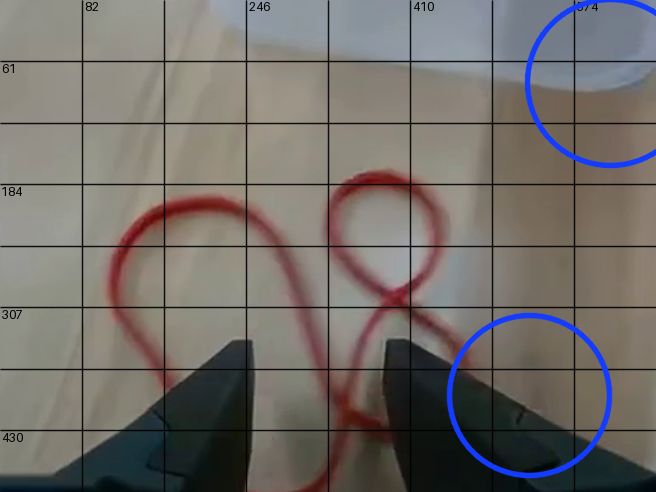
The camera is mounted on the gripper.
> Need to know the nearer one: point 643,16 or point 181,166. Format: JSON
{"answer": "point 181,166"}
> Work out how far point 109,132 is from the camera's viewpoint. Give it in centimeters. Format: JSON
{"answer_cm": 13.6}
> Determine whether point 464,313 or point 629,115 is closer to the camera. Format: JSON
{"answer": "point 464,313"}
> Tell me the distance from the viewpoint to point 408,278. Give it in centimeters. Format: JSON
{"answer_cm": 12.4}
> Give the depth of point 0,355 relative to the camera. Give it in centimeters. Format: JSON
{"answer_cm": 11.4}
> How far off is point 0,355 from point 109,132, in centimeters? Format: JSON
{"answer_cm": 6.0}
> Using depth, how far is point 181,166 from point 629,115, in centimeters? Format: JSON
{"answer_cm": 11.1}
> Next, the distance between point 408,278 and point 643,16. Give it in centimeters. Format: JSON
{"answer_cm": 9.7}
